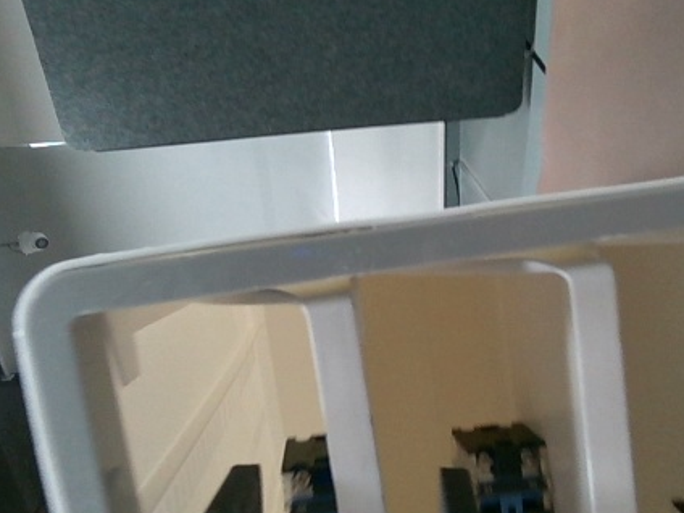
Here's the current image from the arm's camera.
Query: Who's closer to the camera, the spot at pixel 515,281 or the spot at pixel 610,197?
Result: spot at pixel 610,197
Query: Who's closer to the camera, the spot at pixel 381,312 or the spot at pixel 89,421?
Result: spot at pixel 89,421
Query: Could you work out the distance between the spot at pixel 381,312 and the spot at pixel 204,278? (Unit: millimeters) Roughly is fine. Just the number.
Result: 112
